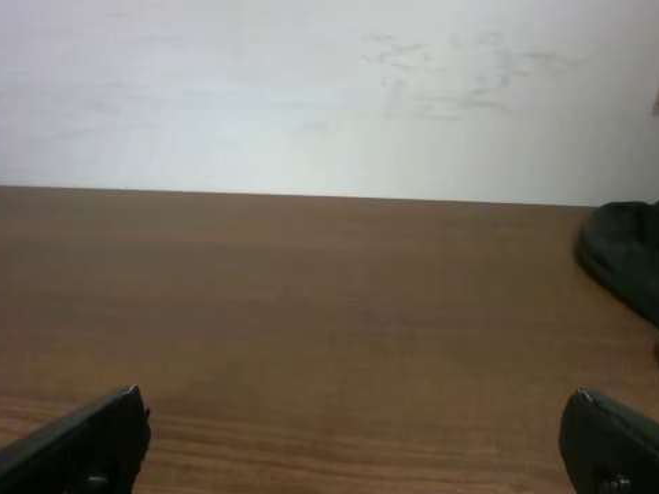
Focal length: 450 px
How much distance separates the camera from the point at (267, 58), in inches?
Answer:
Approximately 22 inches
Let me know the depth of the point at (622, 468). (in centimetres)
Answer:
Approximately 7 centimetres
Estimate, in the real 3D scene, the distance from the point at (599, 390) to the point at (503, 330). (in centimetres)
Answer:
Approximately 9 centimetres
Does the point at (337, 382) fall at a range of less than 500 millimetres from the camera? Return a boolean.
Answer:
True
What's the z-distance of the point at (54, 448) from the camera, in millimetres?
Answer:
Approximately 69 millimetres
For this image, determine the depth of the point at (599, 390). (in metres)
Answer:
Approximately 0.32 metres
